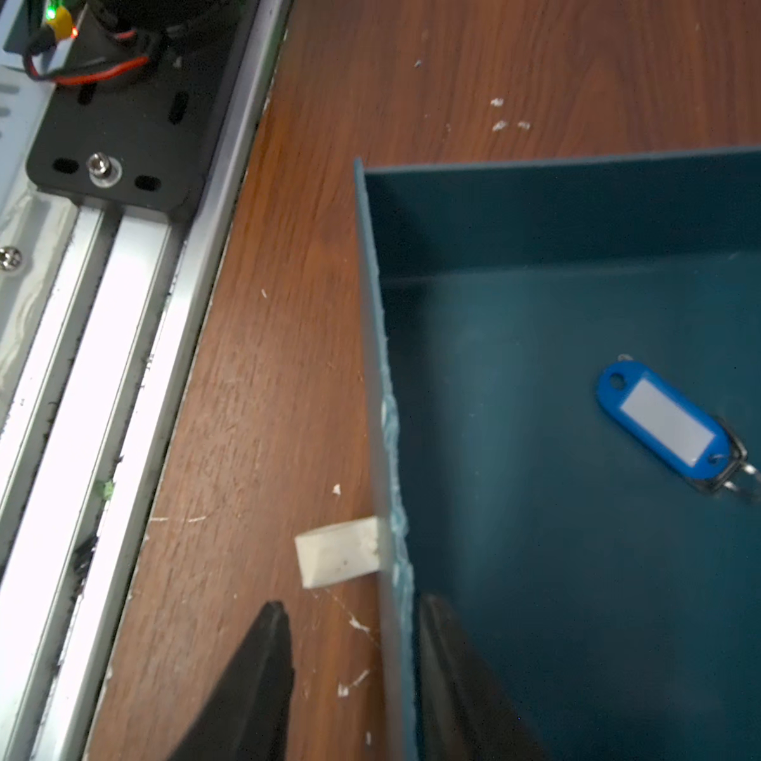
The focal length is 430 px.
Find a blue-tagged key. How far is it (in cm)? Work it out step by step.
Position in the image: (694, 442)
Edge pixels: (664, 461), (704, 411)
Size in pixels = √((704 - 664)² + (461 - 411)²) = 64 px
True size ≈ 2.1 cm
Depth = focal length · true size / size in pixels = 430 · 2.1 / 64 = 14.1 cm
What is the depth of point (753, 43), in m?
0.194
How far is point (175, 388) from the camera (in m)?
0.172
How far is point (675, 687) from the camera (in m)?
0.133
